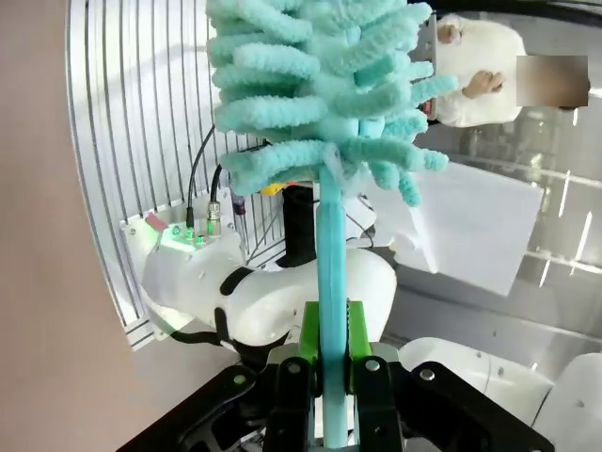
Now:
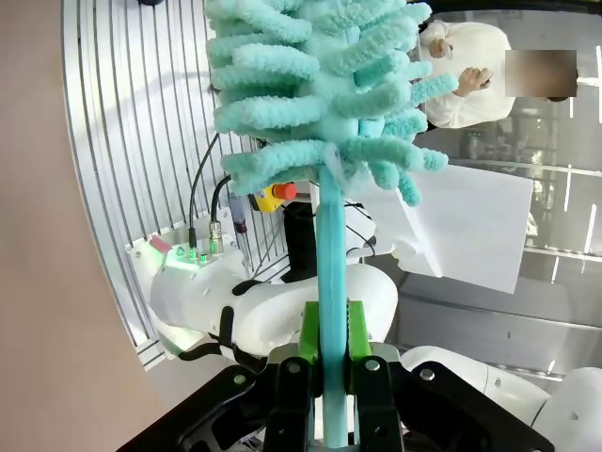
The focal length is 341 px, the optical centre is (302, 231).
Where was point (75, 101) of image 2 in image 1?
[78, 67]
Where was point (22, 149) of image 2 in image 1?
[18, 116]
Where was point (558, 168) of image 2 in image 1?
[556, 173]
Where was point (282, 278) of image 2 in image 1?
[277, 262]
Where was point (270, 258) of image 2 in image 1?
[266, 241]
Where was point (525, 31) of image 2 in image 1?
[538, 34]
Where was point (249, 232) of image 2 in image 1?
[248, 213]
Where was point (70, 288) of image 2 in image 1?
[61, 267]
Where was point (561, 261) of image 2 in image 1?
[551, 265]
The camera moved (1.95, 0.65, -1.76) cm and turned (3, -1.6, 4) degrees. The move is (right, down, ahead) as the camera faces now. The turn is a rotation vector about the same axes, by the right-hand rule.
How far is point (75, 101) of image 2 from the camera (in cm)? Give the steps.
In image 1: (78, 67)
Lens distortion: too large to triangulate
Estimated depth ≈ 41.2 cm
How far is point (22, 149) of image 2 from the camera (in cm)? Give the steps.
In image 1: (18, 116)
Lens distortion: too large to triangulate
Estimated depth ≈ 26.0 cm
